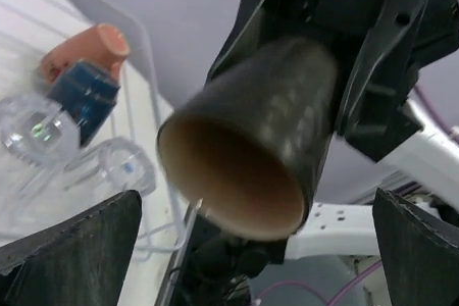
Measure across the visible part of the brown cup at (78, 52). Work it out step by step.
True span: about 9.2 cm
Edge pixels: (48, 53), (128, 52)
Span in the image = sqrt((128 - 48)^2 + (53 - 52)^2) = 80 px
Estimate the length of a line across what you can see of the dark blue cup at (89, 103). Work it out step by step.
True span: about 6.2 cm
Edge pixels: (62, 74), (104, 120)
Span in the image = sqrt((104 - 62)^2 + (120 - 74)^2) = 62 px
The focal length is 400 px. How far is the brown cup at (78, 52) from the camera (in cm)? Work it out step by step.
Distance = focal length * true span / span in the image = 400 * 9.2 / 80 = 46.0 cm
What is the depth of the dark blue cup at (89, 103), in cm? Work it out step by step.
Distance = focal length * true span / span in the image = 400 * 6.2 / 62 = 40.0 cm
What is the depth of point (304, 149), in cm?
13.9
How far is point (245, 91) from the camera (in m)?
0.14
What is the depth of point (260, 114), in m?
0.13
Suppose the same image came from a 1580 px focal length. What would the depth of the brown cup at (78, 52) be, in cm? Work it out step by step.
Distance = focal length * true span / span in the image = 1580 * 9.2 / 80 = 181.7 cm
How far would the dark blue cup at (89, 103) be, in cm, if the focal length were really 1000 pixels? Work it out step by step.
Distance = focal length * true span / span in the image = 1000 * 6.2 / 62 = 100.0 cm
